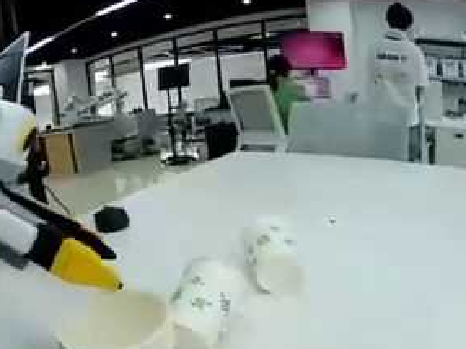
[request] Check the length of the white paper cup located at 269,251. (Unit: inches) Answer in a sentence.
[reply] The real-world length of the white paper cup located at 269,251 comes to approximately 3.7 in.
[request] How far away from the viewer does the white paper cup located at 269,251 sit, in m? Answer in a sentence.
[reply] Along the camera's viewing axis, the white paper cup located at 269,251 is 0.383 m out.
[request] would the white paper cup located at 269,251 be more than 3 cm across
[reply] Yes
